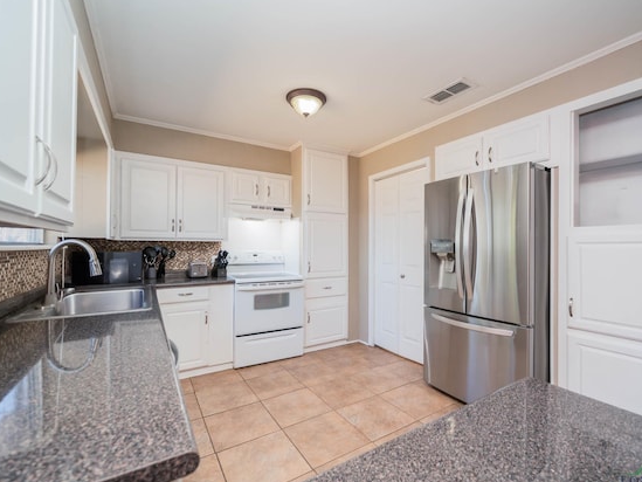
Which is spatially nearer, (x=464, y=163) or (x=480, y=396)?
(x=480, y=396)

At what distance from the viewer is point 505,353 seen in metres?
2.07

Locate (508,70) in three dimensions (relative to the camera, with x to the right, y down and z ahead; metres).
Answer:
(1.32, -1.20, 2.13)

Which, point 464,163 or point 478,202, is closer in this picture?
point 478,202

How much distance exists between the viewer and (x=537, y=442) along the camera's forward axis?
59cm

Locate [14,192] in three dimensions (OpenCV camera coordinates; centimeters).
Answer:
(-72, -11, 73)

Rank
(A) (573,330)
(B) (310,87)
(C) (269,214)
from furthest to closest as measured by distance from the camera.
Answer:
(C) (269,214), (B) (310,87), (A) (573,330)

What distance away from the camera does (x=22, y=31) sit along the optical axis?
805 mm

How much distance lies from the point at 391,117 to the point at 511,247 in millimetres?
1640

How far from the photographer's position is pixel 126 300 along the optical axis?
2.33 metres

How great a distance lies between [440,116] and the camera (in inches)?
113

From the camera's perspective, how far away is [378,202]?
150 inches

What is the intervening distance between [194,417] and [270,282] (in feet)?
4.53

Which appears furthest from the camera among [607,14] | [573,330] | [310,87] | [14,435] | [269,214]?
[269,214]

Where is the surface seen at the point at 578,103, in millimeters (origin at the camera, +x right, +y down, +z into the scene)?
(1698, -906, 1992)

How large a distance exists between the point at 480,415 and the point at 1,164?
3.94ft

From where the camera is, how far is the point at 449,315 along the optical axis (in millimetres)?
2424

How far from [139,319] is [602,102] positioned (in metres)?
2.93

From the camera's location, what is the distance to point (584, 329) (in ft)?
6.26

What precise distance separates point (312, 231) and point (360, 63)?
1936 mm

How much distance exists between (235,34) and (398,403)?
282 cm

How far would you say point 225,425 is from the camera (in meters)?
2.16

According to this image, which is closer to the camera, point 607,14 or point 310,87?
point 607,14
